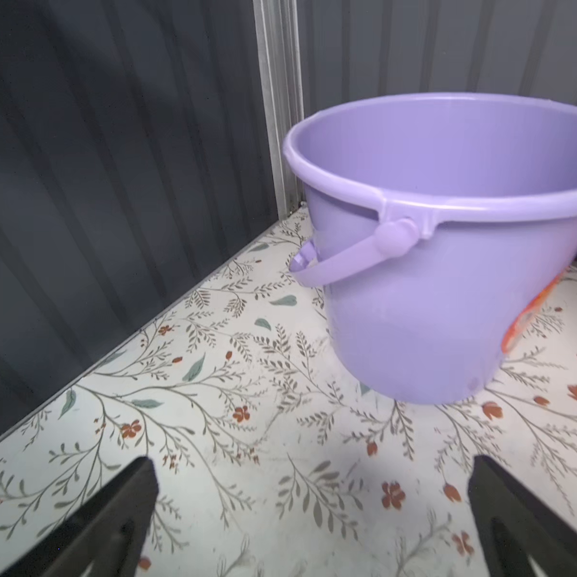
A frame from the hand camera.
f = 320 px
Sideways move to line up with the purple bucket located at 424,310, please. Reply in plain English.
65 mm to the right to line up with the purple bucket located at 424,310.

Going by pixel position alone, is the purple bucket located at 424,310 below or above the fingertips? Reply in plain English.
In the 2D image, the purple bucket located at 424,310 is above the fingertips.

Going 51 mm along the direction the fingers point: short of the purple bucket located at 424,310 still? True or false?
true

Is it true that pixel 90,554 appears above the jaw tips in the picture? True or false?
False.

